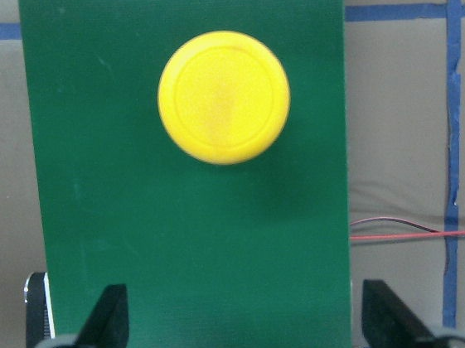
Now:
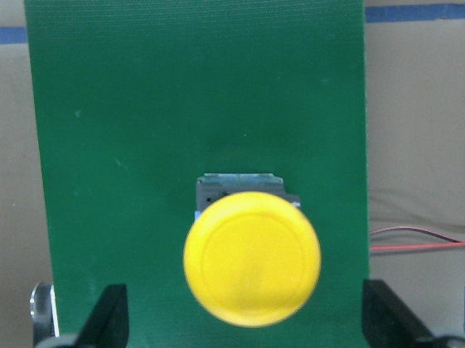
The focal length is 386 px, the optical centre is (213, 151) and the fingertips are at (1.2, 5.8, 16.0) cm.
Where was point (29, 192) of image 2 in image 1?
[22, 185]
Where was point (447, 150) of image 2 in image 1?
[426, 144]
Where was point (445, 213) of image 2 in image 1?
[424, 204]
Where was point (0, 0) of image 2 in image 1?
out of view
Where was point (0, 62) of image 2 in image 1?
out of view
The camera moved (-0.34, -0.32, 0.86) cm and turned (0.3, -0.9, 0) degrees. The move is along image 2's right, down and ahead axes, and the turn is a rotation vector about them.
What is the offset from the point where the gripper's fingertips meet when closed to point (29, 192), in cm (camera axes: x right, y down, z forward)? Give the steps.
In image 1: (22, 185)
Lens distortion: small
With the camera's turn undone = (22, 185) rotated by (-0.3, 0.9, 0) degrees = (29, 187)
Parallax in y = 187 - 192 = -5 px, too small to triangulate
Depth ≈ 25.0 cm
Right of the camera = (x - centre x) * depth / focal length = (29 - 213) * 25.0 / 386 = -11.9 cm
Down from the camera = (y - centre y) * depth / focal length = (192 - 151) * 25.0 / 386 = 2.7 cm
Offset = (right, down, depth) - fingertips = (-11.9, 2.7, 25.0) - (1.2, 5.8, 16.0) = (-13.1, -3.1, 9.0) cm
Between the fingers? no
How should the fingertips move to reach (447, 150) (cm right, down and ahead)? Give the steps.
In image 1: (426, 144)
Lens distortion: small
With the camera's turn undone = (426, 144) rotated by (-0.3, 0.9, 0) degrees = (434, 146)
Parallax in x = 434 - 447 = -13 px
Pixels from centre = 434 - 213 = 221 px
Depth = (focal length * move right - pixels from centre * move ahead) / parallax = (386 * (-0.34) - 221 * 0.86) / (-13) = (-131.24 - 190.06) / (-13) = -321.3 / (-13) = 24.7 cm
Right of the camera = (x - centre x) * depth / focal length = (447 - 213) * 24.7 / 386 = 15.0 cm
Down from the camera = (y - centre y) * depth / focal length = (150 - 151) * 24.7 / 386 = -0.1 cm
Offset = (right, down, depth) - fingertips = (15.0, -0.1, 24.7) - (1.2, 5.8, 16.0) = (13.8, -5.9, 8.7) cm
Between the fingers? no
